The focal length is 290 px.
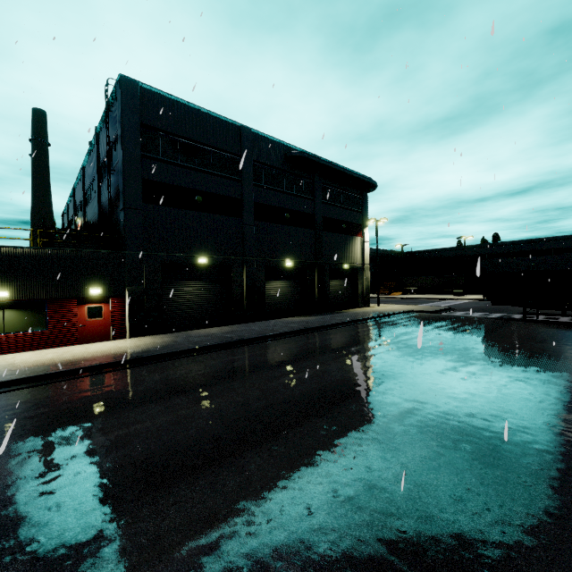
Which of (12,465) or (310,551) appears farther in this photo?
(12,465)

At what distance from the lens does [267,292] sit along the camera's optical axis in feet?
77.5

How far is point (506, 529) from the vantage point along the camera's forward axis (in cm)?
358

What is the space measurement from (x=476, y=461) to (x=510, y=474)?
1.53ft

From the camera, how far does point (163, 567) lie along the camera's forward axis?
10.5 feet

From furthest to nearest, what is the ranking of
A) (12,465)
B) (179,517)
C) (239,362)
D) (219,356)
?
1. (219,356)
2. (239,362)
3. (12,465)
4. (179,517)

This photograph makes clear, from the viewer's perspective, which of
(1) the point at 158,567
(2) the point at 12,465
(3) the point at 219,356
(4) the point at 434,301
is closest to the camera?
(1) the point at 158,567

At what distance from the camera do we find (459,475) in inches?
181

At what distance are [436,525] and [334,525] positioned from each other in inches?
51.3

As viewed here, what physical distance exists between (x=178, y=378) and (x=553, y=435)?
32.5 feet

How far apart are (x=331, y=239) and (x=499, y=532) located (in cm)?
2628

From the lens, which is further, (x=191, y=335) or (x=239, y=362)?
(x=191, y=335)

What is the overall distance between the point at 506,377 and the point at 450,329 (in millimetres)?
9731

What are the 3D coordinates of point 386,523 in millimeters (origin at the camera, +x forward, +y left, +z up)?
(3721, -1308, -3087)

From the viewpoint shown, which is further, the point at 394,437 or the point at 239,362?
the point at 239,362

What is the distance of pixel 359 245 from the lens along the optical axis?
3189 cm

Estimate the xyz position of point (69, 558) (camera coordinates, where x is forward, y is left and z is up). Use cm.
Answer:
(335, 254, -319)

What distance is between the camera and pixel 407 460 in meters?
5.00

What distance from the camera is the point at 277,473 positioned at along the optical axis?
4758 millimetres

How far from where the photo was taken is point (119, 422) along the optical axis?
6.71m

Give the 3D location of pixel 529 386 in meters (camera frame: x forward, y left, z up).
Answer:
(8.27, -7.05, -2.91)

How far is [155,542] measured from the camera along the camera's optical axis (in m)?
3.53

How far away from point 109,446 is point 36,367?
299 inches
